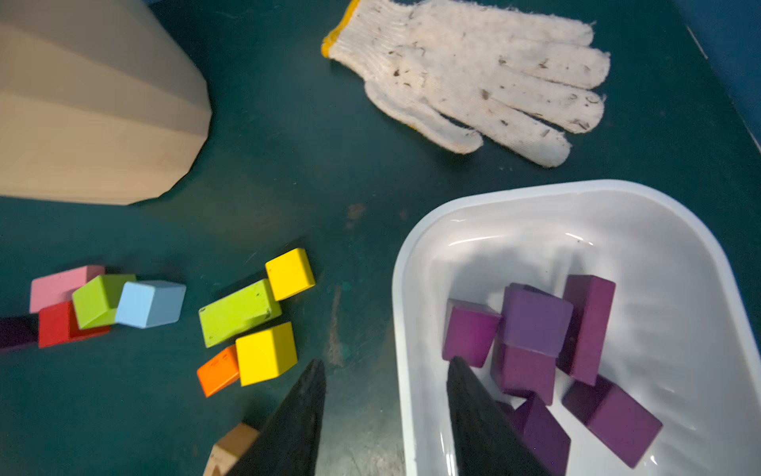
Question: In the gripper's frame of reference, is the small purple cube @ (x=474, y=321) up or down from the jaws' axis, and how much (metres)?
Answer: 0.036 down

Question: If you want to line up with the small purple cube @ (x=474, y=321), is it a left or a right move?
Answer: right

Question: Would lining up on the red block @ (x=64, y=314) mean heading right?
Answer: no

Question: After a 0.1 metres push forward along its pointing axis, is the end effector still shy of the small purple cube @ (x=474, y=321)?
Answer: no

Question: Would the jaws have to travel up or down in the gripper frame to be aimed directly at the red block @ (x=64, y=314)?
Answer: down

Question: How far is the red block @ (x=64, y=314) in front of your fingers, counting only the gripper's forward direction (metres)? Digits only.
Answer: 0.100

